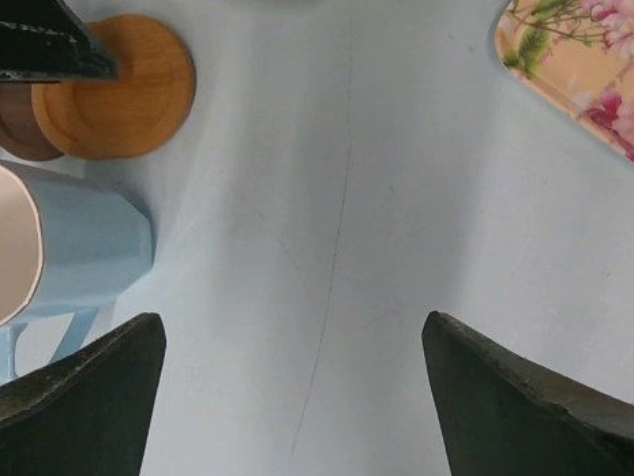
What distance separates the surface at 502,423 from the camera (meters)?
0.094 meters
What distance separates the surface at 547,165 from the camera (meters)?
0.281 meters
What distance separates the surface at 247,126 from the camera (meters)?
0.329 meters
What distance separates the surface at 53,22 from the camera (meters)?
0.273 meters
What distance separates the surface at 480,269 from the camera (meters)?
0.289 meters
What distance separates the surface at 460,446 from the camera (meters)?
0.119 meters
